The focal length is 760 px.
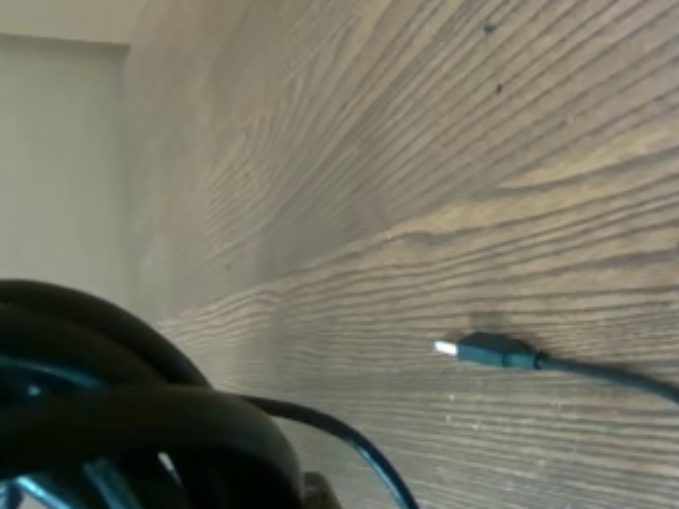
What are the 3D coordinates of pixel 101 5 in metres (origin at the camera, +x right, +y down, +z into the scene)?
(-0.282, -0.294, 0.861)

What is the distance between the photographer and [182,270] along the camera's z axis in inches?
30.36

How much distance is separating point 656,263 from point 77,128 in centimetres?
89.3

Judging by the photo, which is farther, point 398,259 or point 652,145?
point 398,259

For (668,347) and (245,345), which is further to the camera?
(245,345)

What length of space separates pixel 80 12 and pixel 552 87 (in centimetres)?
74.6

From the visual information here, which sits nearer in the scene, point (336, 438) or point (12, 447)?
point (12, 447)

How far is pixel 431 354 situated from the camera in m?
0.362

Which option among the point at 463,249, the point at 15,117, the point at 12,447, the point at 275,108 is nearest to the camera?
the point at 12,447

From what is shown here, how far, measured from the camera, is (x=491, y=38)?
0.312 meters

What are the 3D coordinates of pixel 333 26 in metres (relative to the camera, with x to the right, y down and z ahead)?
(-0.004, -0.133, 0.437)

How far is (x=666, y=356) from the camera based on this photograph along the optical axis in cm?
24.5

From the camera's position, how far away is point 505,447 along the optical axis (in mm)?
316

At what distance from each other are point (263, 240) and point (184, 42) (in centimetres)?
28.1

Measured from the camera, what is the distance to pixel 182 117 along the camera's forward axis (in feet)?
2.459

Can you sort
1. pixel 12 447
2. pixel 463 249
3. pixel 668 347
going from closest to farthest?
pixel 12 447 < pixel 668 347 < pixel 463 249

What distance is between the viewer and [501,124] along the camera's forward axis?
30.9 centimetres

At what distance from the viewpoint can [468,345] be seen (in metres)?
0.326

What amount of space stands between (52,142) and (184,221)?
340 millimetres

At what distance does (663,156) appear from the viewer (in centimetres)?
24.1

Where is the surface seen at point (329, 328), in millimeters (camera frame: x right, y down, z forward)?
(-7, 45, 462)

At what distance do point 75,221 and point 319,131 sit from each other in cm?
61.6

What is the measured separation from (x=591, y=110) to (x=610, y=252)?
4.9 cm
